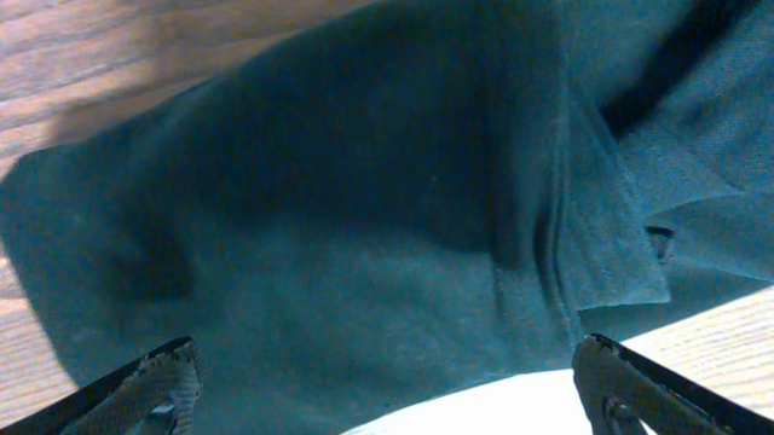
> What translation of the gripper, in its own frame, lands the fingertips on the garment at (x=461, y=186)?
26mm right, 20mm up and 61mm forward.
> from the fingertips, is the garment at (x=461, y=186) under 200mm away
Yep.
